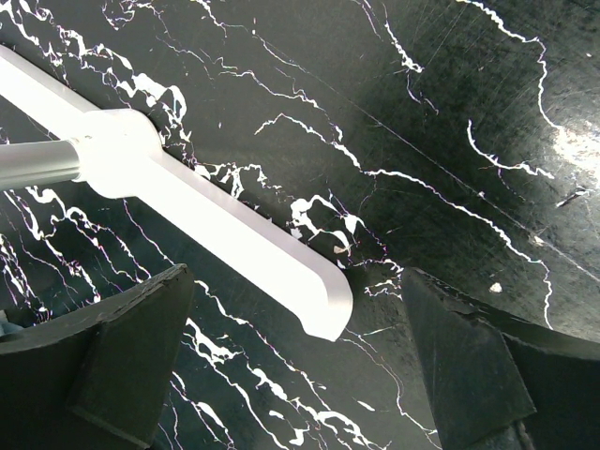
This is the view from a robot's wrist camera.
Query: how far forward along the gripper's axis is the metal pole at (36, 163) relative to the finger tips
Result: Roughly 70 millimeters.
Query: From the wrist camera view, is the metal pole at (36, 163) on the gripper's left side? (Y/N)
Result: Y.
